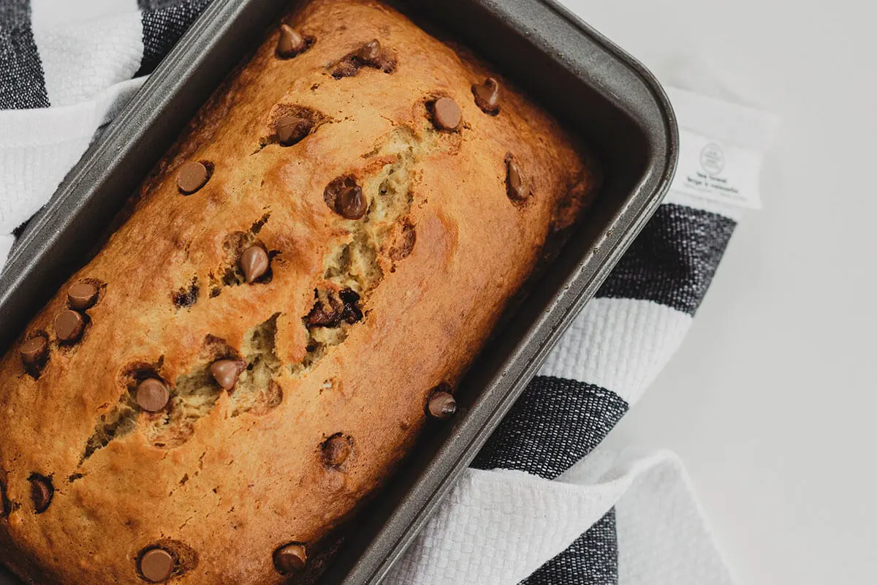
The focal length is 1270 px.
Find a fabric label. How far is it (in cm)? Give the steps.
Location: (718, 170)
Opposite edges: (679, 152), (758, 189)
Size in pixels = sqrt((758 - 679)**2 + (189 - 152)**2) = 87 px
Real size ~ 2.7 cm
Depth = focal length * real size / size in pixels = 1270 * 2.7 / 87 = 39.4 cm
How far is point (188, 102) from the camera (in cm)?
35.2
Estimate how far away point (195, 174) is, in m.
0.332
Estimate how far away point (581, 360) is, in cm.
37.3
